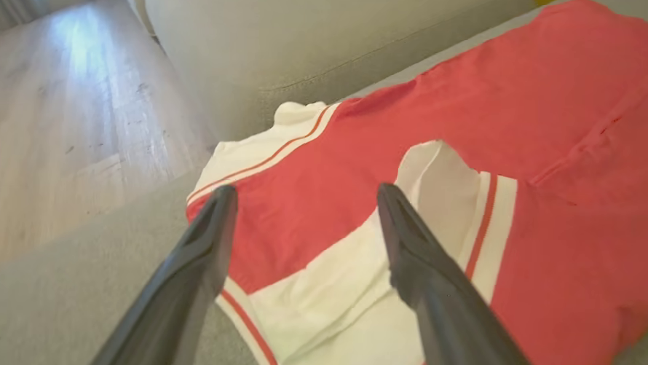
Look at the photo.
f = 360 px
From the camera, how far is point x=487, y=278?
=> 164 millimeters
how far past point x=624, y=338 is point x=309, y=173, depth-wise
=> 106 millimeters
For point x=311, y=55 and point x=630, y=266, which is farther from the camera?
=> point x=311, y=55
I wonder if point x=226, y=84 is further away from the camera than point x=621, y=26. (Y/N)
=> Y
